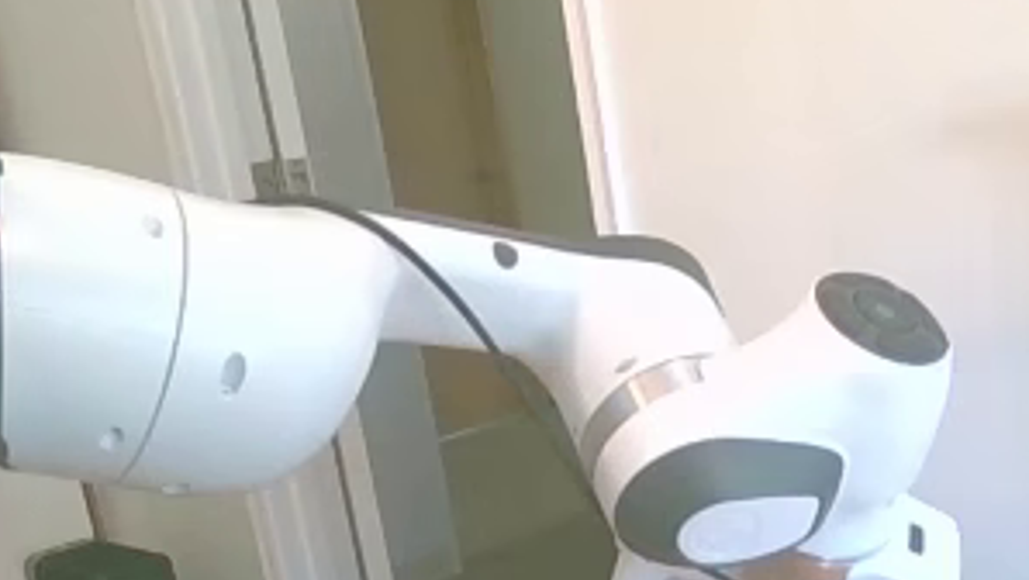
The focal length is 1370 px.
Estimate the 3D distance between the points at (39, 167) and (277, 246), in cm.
7.9
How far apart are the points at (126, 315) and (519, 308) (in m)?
0.235
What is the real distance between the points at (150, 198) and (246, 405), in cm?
7.7
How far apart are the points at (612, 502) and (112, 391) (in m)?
0.233
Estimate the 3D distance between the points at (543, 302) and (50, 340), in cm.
26.6
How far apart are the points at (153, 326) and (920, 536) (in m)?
0.428
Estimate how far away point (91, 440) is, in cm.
45.1
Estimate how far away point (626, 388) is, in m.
0.625
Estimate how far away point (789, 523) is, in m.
0.636
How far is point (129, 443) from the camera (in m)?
0.458
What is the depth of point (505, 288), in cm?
63.7
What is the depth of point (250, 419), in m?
0.473
